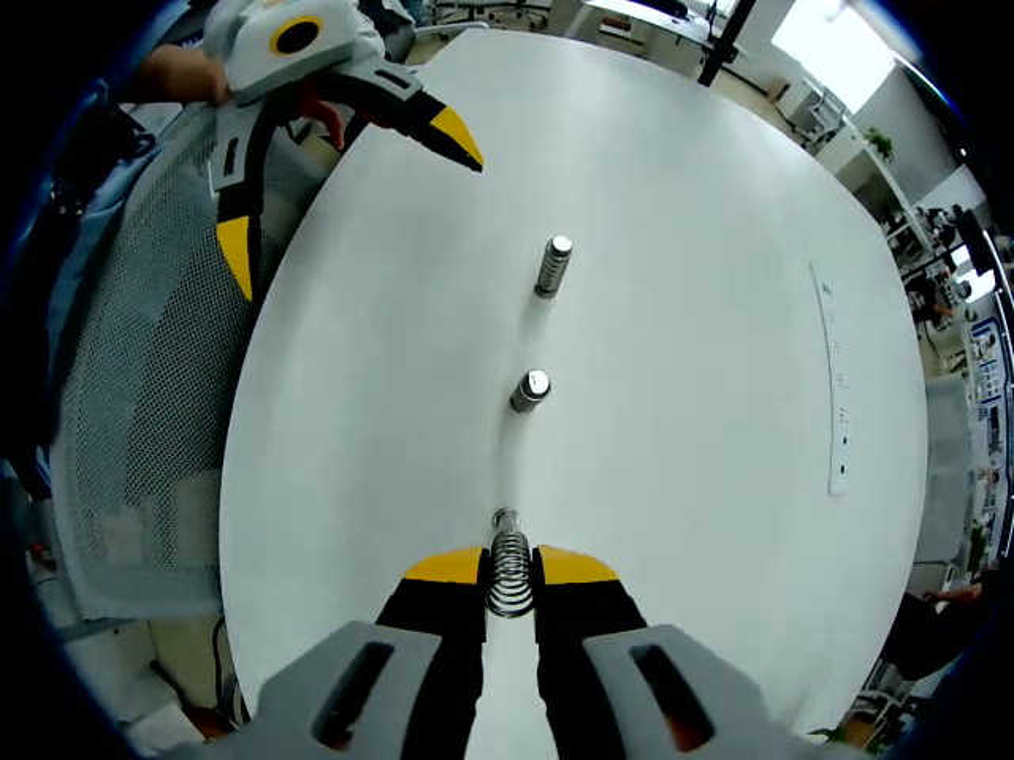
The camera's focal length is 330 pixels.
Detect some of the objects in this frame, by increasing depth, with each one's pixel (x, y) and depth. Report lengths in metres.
metal cylinder: [534, 385], 0.158 m
metal cylinder: [556, 254], 0.177 m

